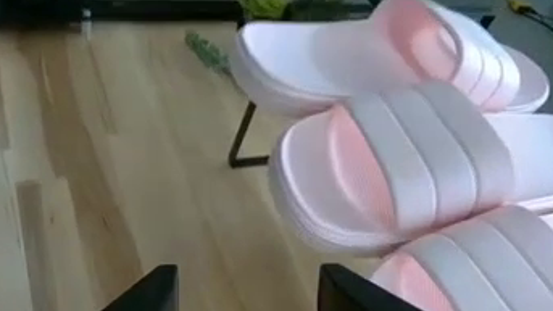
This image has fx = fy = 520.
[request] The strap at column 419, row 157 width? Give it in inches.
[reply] 3.6
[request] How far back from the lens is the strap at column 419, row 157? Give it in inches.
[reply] 11.1
